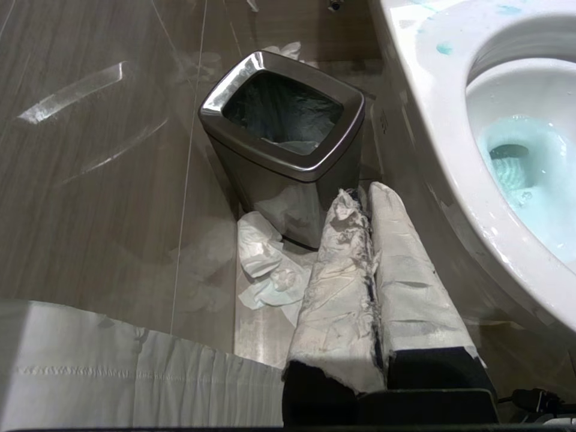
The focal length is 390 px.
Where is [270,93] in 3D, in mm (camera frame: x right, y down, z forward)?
(-27, -209, 672)

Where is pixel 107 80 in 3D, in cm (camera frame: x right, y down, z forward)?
(-16.2, -12.3, 37.3)

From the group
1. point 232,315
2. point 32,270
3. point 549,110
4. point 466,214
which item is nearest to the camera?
point 32,270

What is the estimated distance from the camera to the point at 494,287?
35.2 cm

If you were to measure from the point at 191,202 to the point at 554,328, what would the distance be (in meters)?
0.463

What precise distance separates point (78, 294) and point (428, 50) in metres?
0.436

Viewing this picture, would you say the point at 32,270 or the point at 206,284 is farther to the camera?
the point at 206,284

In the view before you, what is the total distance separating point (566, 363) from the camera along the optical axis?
0.628 m

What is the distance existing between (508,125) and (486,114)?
54 millimetres

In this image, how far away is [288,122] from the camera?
27.89 inches

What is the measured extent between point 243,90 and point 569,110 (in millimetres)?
492

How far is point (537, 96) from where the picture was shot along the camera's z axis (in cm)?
51.6

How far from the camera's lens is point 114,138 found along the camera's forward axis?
37.4cm

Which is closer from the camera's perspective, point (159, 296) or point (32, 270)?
point (32, 270)

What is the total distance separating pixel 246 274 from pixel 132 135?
0.410 m

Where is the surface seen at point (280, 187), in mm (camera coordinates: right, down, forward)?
(-8, -44, 606)

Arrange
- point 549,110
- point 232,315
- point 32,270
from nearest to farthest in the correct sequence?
point 32,270 → point 549,110 → point 232,315

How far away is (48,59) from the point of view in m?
0.295

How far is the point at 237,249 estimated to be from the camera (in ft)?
2.640

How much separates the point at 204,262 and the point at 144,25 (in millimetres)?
323

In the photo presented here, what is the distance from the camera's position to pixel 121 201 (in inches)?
14.90

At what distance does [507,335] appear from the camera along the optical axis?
26.08 inches

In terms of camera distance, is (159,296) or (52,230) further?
(159,296)
